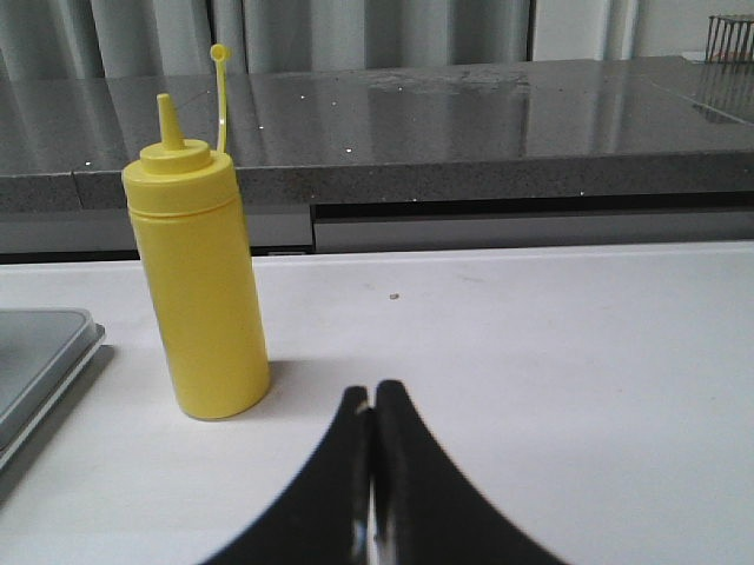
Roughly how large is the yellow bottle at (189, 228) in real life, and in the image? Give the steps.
True span ≈ 19.4 cm
Edge pixels: (161, 94), (228, 414)
Apparent span = sqrt((228 - 161)^2 + (414 - 94)^2) = 327 px
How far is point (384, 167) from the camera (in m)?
0.532
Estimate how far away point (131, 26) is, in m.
1.032
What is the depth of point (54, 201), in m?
0.556
